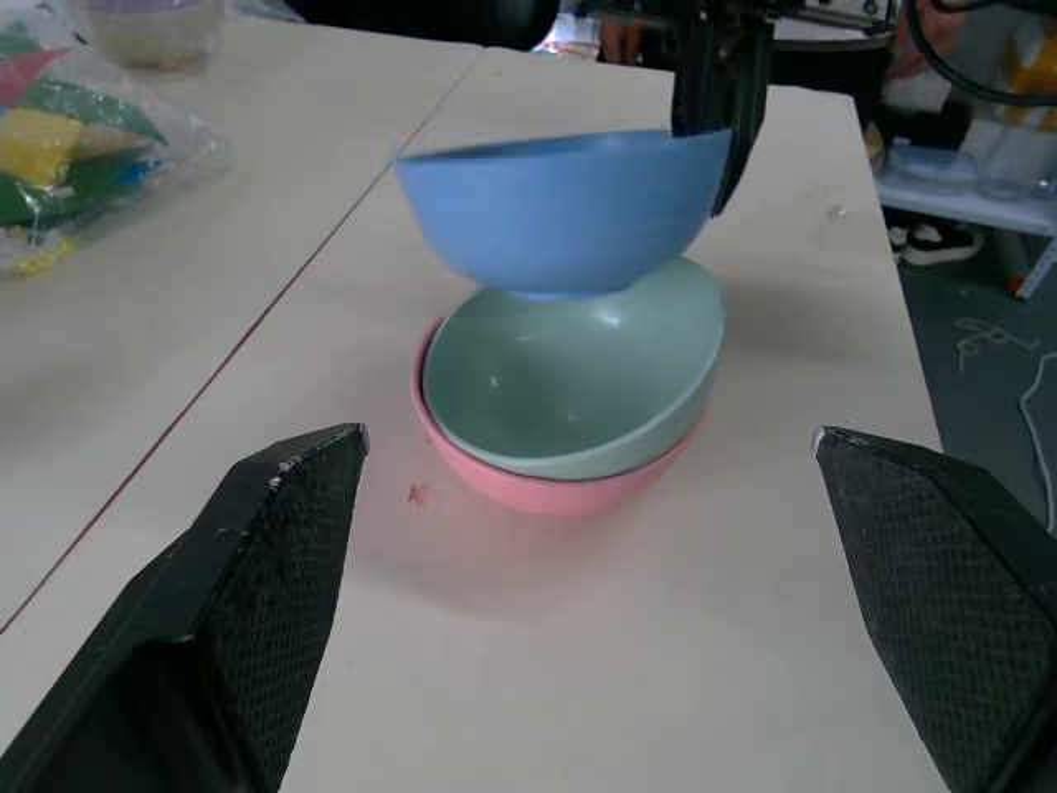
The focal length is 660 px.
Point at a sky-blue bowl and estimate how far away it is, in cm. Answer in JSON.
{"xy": [578, 215], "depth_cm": 20.9}
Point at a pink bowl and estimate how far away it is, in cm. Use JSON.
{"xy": [537, 496], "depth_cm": 24.8}
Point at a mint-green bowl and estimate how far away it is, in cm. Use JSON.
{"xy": [567, 389], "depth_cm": 31.7}
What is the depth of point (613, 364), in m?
0.31
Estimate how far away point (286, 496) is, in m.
0.07
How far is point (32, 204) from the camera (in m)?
0.39
